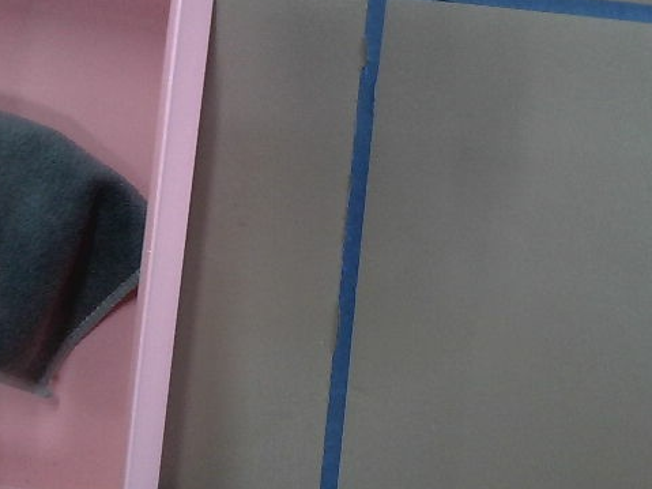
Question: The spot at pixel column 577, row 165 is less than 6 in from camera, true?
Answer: no

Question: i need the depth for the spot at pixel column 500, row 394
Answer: Its depth is about 36.3 cm.

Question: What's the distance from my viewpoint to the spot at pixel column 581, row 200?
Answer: It's roughly 35.7 cm from the lens.

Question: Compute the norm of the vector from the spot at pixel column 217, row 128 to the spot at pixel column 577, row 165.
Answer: approx 20.6 cm

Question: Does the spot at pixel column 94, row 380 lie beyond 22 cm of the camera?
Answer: yes

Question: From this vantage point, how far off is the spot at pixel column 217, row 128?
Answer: 35.4 cm or so.

